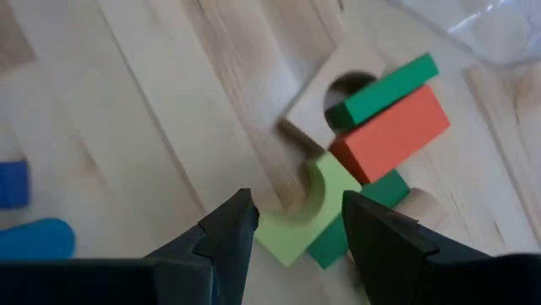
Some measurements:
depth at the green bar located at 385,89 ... 0.153 meters.
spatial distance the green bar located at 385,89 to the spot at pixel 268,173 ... 0.084 meters.
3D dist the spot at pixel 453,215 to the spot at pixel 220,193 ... 0.161 meters.
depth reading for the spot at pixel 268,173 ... 0.174 meters.
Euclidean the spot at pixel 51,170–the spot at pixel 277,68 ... 0.146 meters.
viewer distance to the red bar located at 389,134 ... 0.153 meters.
